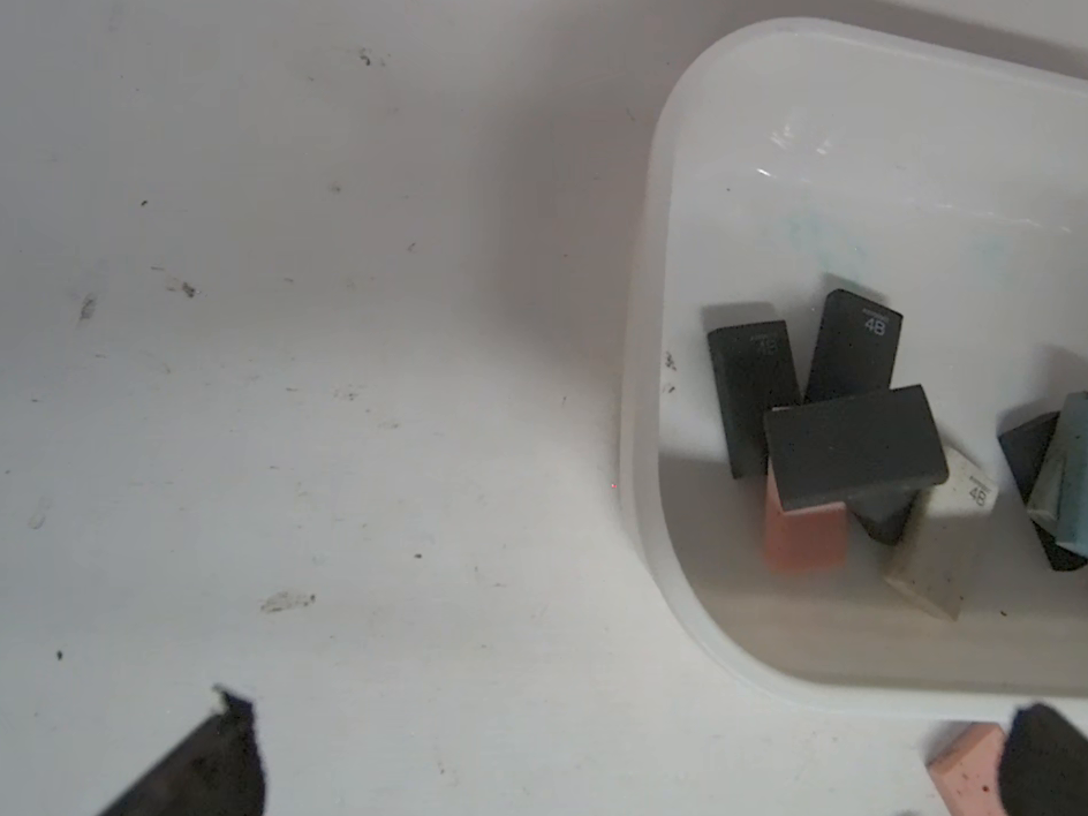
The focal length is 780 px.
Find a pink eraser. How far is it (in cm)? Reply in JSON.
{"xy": [806, 537], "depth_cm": 22.7}
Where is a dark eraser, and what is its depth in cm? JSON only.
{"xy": [852, 446], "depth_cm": 21.0}
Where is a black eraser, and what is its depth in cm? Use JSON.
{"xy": [860, 331], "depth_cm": 25.3}
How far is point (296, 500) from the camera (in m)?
0.215
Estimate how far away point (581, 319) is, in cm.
24.5
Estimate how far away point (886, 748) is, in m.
0.236
